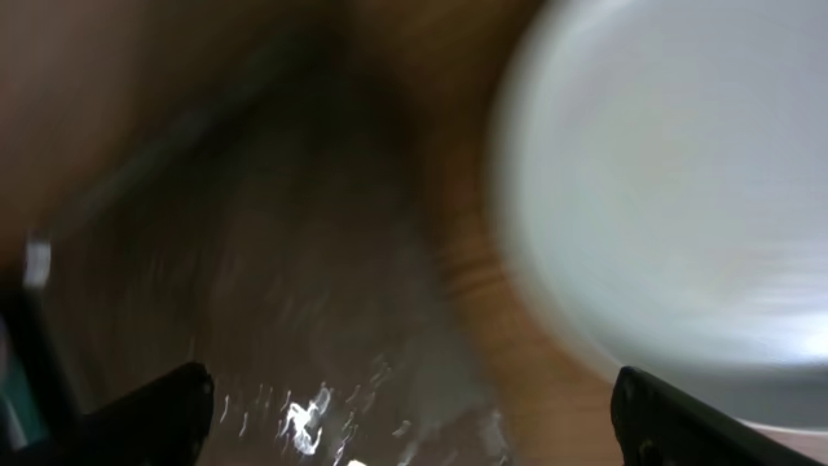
horizontal and vertical end effector correction for the round white shallow plate @ (663, 144):
105 mm right; 32 mm up.
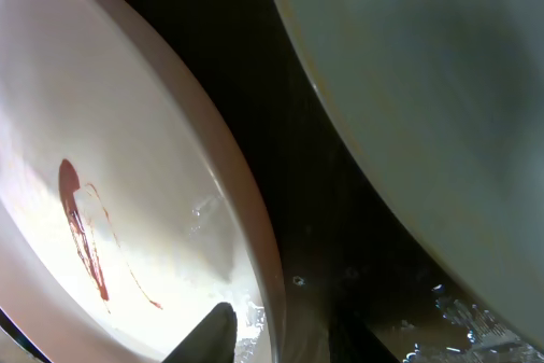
horizontal and vertical end effector correction for the round white shallow plate @ (105, 226):
65 mm left; 6 mm up.
